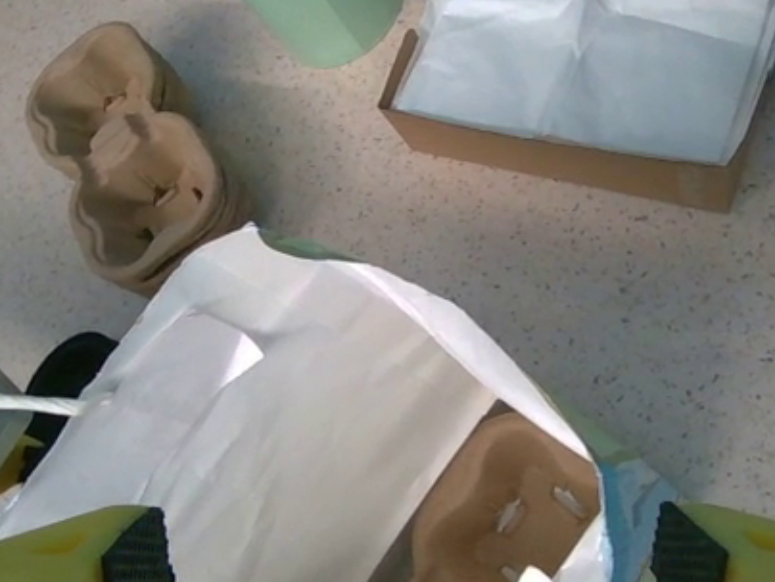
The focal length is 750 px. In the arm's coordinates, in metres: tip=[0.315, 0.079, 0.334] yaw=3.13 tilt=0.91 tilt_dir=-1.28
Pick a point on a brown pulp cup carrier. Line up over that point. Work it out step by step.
Brown pulp cup carrier: pixel (513, 504)
Where the gripper would land: (647, 565)
Gap right in the picture ≈ -0.065 m
Gap up in the picture ≈ 0.032 m
Picture right, in the arm's axes = (cos(yaw), sin(yaw)) = (cos(3.13), sin(3.13)) = (-1.000, 0.012)
Picture up, in the arm's axes = (-sin(yaw), cos(yaw)) = (-0.012, -1.000)
Move = gap right · picture right + gap up · picture up = -0.065 · (-1.000, 0.012) + 0.032 · (-0.012, -1.000) = (0.065, -0.033) m
Target = tip + move = (0.315, 0.079) + (0.065, -0.033) = (0.380, 0.046) m
Distance to move = √(0.065² + (-0.033)²) = 0.073 m
Lined up before the move (within 0.02 m)? 0.073 ≥ 0.02, so no
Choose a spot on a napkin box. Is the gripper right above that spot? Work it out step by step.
Napkin box: pixel (670, 181)
Where the gripper would land: (647, 565)
Gap right in the picture ≈ 0.039 m
Gap up in the picture ≈ 0.190 m
Picture right, in the arm's axes = (cos(yaw), sin(yaw)) = (cos(3.13), sin(3.13)) = (-1.000, 0.012)
Picture up, in the arm's axes = (-sin(yaw), cos(yaw)) = (-0.012, -1.000)
Move = gap right · picture right + gap up · picture up = 0.039 · (-1.000, 0.012) + 0.190 · (-0.012, -1.000) = (-0.041, -0.190) m
Target = tip + move = (0.315, 0.079) + (-0.041, -0.190) = (0.274, -0.111) m
Distance to move = √((-0.041)² + (-0.190)²) = 0.194 m
Lined up (within 0.02 m)? 0.194 ≥ 0.02, so no
